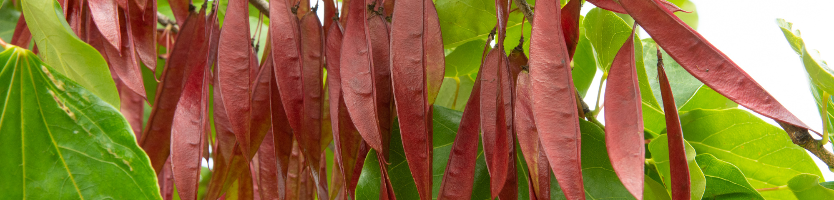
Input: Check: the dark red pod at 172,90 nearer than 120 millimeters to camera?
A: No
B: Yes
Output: A
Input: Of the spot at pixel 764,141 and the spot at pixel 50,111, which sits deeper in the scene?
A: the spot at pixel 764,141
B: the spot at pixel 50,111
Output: A
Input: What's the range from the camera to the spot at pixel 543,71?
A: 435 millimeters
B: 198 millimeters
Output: B
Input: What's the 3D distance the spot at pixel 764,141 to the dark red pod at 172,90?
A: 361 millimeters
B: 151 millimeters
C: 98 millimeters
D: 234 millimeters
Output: A
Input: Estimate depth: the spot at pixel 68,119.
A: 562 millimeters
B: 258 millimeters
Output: B
